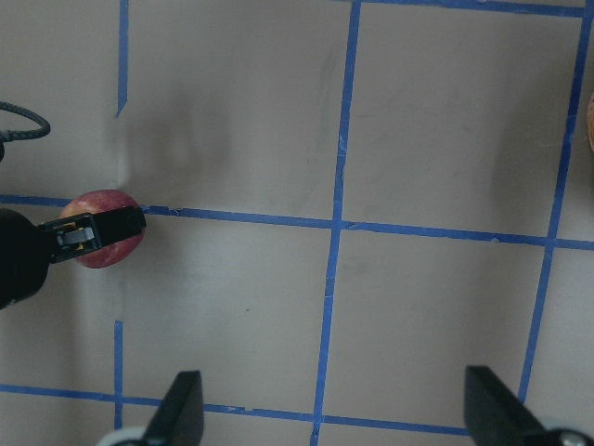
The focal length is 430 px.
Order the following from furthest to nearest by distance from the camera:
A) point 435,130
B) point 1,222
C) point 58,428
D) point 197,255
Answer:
point 58,428 → point 197,255 → point 435,130 → point 1,222

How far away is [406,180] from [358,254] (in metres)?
0.097

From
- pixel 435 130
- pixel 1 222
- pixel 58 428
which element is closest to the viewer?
pixel 1 222

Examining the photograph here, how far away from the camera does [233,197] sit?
19.01 inches

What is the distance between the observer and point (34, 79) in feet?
1.544

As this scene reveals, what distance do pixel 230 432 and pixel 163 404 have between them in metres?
0.460

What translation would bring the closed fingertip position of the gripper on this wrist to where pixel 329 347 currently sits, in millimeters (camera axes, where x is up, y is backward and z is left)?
(-88, -348, -24)

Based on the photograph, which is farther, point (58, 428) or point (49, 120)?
point (58, 428)

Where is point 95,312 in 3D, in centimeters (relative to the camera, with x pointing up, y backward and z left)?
(-10.7, -51.3, 24.3)

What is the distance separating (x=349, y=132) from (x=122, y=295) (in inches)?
12.69

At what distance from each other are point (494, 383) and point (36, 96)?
1.719ft

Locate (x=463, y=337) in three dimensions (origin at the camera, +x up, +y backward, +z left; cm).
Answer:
(-13.3, -49.9, -19.0)

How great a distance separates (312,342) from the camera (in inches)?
19.99

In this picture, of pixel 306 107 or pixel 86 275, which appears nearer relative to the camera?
pixel 306 107

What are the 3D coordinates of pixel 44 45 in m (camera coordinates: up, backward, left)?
(0.192, -0.464, 0.276)

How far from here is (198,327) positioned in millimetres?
511

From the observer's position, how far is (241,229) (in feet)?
1.603

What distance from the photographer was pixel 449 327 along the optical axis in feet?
1.632

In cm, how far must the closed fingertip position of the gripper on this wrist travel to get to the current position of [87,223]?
27.9

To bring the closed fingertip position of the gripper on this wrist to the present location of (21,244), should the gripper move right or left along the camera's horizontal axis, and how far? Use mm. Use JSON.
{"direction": "left", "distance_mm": 221}

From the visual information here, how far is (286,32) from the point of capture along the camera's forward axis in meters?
0.451

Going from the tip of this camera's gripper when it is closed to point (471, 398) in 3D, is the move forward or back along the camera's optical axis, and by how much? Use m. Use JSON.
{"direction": "back", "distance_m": 0.021}

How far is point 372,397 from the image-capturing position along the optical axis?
516mm

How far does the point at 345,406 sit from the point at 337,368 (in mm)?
50

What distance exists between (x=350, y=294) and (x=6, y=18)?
18.99 inches

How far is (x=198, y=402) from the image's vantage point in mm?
140

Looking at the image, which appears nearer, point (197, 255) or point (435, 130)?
point (435, 130)
